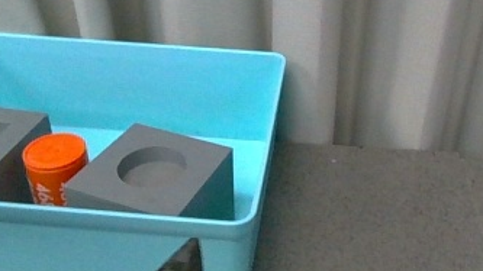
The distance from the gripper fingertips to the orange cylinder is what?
0.380 m

